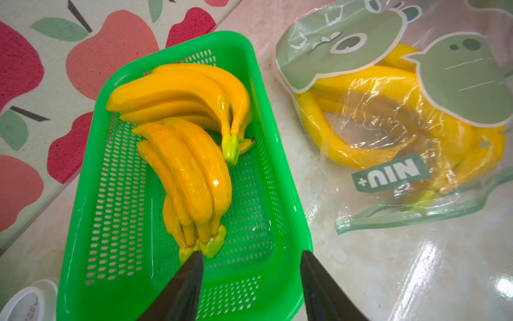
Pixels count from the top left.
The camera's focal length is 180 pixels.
### To centre the yellow banana at (x=347, y=155) in the photo, should the camera be panned left or right?
Right.

### Splitting the photo into two halves along a vertical line through the gripper, is the yellow banana at (x=347, y=155) found in the right or left part?
Right.

